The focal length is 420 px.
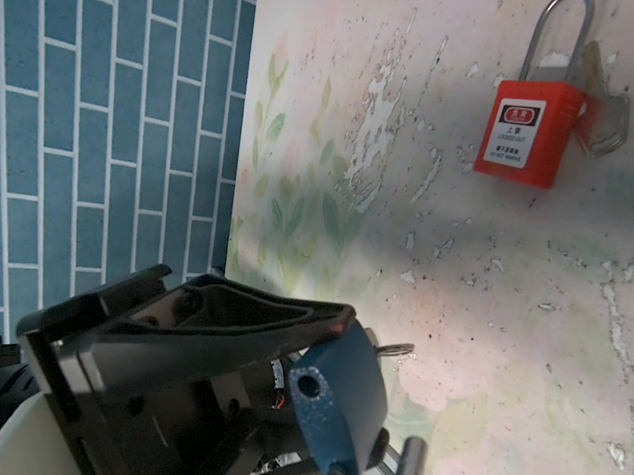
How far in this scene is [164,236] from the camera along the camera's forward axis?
0.697 m

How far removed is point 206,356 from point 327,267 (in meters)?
0.297

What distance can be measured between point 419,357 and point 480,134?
0.144m

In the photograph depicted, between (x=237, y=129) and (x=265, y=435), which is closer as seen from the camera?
(x=265, y=435)

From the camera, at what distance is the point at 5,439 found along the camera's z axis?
11.7cm

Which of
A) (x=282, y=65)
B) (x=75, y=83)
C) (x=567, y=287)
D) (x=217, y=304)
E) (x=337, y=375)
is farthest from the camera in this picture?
(x=75, y=83)

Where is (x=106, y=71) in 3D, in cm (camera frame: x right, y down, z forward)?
(-28.7, -20.6, 62.3)

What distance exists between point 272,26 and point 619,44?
44.9cm

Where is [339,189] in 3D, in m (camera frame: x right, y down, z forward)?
(0.022, -0.039, 0.412)

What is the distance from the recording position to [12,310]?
2.005ft

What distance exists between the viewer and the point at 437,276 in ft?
0.959

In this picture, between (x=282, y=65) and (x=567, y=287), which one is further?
(x=282, y=65)

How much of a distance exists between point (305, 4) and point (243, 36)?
0.228m

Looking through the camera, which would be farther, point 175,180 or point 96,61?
point 175,180

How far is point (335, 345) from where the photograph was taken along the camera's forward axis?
0.121m

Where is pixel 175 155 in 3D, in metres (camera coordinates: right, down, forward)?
(-0.218, -0.112, 0.684)

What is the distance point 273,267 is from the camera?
0.526 m

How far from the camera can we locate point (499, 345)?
0.801 ft

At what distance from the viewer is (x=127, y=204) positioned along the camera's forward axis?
2.175 ft

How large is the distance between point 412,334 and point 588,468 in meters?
0.134

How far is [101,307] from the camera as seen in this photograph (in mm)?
148

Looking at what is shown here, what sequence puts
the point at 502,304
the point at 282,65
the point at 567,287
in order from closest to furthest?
1. the point at 567,287
2. the point at 502,304
3. the point at 282,65

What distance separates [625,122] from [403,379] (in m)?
0.198
